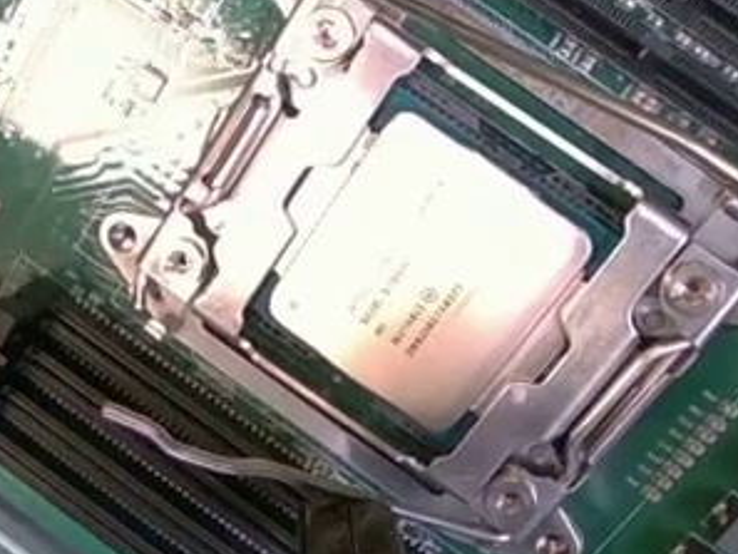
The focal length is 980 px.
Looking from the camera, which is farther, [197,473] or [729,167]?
[197,473]

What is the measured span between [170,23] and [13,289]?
0.195 feet

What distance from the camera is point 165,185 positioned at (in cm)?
17.1

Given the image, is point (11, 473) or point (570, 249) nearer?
point (570, 249)

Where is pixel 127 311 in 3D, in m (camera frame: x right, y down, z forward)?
(-0.045, 0.006, 0.178)

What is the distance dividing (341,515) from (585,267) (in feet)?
0.178

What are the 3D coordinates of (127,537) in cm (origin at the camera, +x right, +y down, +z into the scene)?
(-4.7, 5.1, 18.6)

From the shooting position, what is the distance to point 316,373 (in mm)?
173

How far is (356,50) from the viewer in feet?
0.508

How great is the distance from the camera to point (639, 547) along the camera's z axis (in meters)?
0.173

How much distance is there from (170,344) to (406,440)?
46 mm

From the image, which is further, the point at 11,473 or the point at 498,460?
the point at 11,473

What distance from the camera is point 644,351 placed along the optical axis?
16.0 cm

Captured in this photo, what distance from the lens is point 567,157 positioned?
0.157 metres

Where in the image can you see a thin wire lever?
(197, 458)

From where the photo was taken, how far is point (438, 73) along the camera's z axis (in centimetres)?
15.6

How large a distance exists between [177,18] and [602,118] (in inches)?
2.82

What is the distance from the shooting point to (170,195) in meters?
0.171
